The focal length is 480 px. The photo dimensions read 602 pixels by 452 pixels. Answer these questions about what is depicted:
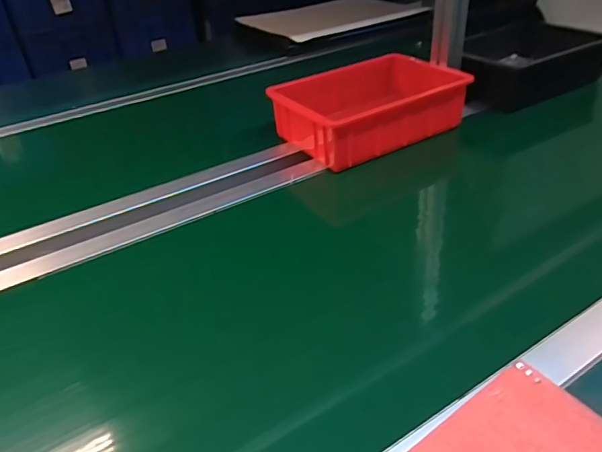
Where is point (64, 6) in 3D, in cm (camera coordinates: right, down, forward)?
(-106.0, -98.2, 216.9)

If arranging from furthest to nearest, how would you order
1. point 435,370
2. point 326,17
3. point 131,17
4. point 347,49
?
point 131,17 → point 326,17 → point 347,49 → point 435,370

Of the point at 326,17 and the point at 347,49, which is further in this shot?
the point at 326,17

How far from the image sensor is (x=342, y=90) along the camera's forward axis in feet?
3.06

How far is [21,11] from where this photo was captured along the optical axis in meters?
2.08

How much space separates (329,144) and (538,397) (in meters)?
0.46

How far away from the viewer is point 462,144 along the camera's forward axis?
1310 millimetres

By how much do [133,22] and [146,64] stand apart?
200 millimetres

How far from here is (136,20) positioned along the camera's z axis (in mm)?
2340

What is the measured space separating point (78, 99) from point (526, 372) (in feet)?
8.01

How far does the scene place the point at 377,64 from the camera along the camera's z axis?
3.153 feet

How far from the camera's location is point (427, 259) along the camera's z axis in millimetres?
1162

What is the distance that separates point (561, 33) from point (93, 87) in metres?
2.06

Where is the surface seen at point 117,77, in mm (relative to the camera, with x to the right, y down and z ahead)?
(-910, -734, 2402)

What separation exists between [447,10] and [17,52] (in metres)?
2.04

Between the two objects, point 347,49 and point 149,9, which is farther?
point 149,9

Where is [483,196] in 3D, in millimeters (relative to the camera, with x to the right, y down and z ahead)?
(525, -84, 1396)

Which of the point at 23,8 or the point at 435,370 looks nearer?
the point at 435,370

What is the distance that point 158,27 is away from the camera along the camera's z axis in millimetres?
2403

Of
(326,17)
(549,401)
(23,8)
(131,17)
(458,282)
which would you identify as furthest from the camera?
(131,17)

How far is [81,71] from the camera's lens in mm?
2313

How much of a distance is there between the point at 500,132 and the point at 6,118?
1.91 m

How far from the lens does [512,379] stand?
1.320 feet
